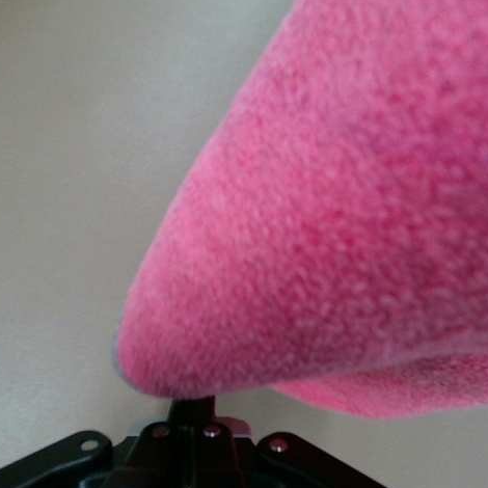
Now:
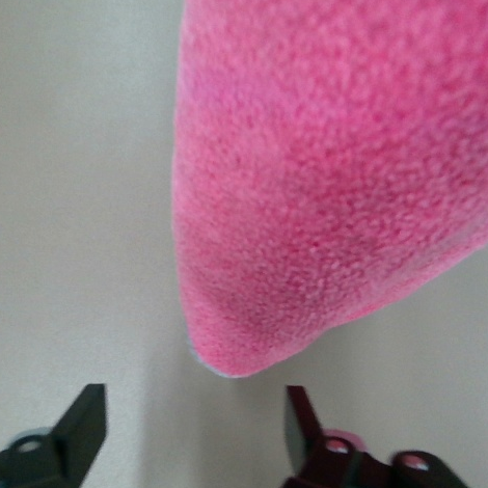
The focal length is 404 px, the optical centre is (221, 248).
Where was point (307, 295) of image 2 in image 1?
moved
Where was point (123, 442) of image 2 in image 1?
hidden
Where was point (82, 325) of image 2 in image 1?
[17, 322]
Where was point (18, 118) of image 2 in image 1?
[48, 102]
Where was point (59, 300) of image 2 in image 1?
[6, 287]
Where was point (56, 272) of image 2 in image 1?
[16, 258]
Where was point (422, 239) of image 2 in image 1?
moved
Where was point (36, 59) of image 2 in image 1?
[90, 60]
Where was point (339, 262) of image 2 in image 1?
moved
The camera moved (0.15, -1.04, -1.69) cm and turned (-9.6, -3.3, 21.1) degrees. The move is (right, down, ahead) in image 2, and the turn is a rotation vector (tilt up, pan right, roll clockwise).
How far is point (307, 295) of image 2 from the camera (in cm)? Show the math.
In image 1: it moved, so can't triangulate
Estimated depth ≈ 12.9 cm
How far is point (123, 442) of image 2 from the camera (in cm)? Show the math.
In image 1: hidden, so can't triangulate
Estimated depth ≈ 28.7 cm
